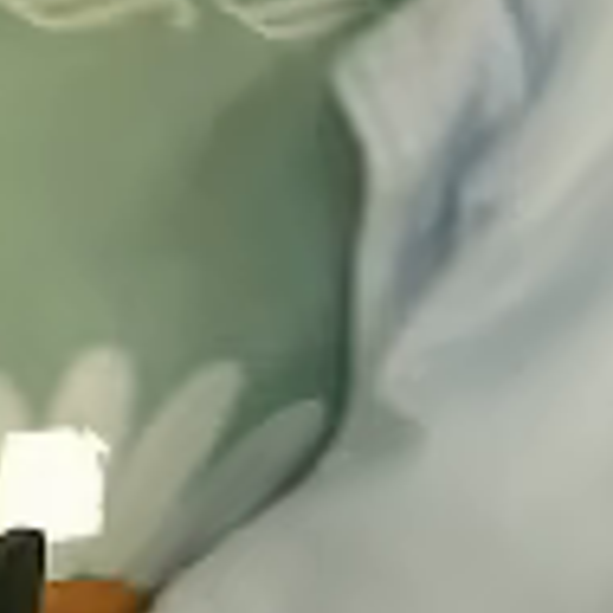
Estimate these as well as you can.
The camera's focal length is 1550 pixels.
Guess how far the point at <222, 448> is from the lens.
roughly 25.4 cm
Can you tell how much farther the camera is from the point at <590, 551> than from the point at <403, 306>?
roughly 5.3 cm
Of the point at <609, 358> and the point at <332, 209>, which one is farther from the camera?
the point at <609, 358>
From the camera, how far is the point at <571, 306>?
roughly 28.1 cm
